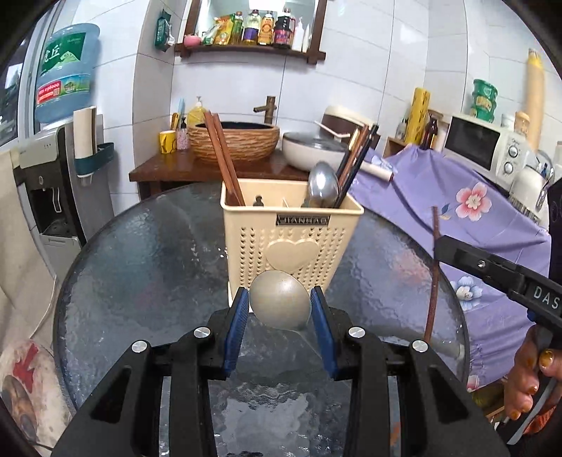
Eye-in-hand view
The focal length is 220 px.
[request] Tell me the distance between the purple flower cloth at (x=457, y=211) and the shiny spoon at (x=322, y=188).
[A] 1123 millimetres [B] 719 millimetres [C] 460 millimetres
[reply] B
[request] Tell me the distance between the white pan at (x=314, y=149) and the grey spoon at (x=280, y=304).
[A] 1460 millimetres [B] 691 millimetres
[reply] B
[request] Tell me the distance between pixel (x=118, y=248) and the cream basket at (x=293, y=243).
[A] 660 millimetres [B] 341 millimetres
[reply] B
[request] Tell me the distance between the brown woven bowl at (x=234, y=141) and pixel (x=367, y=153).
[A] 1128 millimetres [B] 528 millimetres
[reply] B
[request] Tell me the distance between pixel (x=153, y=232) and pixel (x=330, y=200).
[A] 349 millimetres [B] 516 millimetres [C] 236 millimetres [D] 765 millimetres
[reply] A
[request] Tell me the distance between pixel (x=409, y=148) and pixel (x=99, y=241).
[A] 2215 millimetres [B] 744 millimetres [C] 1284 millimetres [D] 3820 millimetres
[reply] C
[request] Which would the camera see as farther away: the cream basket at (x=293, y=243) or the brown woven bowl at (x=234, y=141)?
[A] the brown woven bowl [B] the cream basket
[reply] A
